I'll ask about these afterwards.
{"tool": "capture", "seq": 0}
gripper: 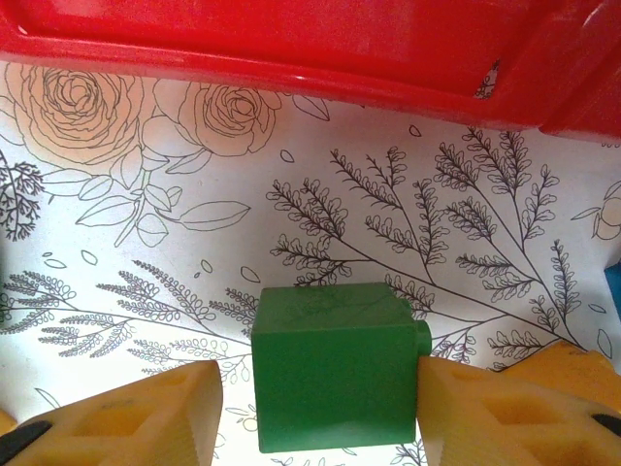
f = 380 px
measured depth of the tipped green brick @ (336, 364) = 0.089 m.
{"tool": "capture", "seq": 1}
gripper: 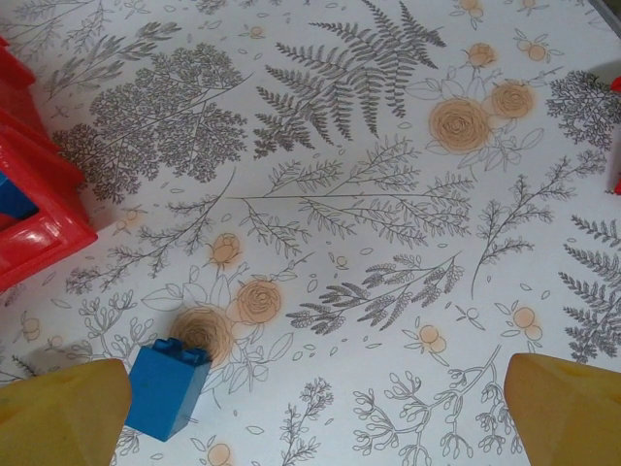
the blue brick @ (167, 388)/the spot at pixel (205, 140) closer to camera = The blue brick @ (167, 388).
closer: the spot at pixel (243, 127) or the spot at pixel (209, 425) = The spot at pixel (209, 425).
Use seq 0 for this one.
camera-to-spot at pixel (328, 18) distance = 0.066 m.
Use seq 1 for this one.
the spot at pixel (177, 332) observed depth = 0.230 m.
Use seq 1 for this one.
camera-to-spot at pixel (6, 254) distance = 0.203 m.
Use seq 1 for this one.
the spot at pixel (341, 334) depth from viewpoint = 0.226 m.
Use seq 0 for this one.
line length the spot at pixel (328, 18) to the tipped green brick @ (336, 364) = 0.072 m.
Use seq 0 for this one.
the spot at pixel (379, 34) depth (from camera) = 0.067 m.
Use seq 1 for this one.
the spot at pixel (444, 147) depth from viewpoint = 0.250 m.
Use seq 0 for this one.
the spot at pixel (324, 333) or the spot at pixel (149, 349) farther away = The spot at pixel (149, 349).
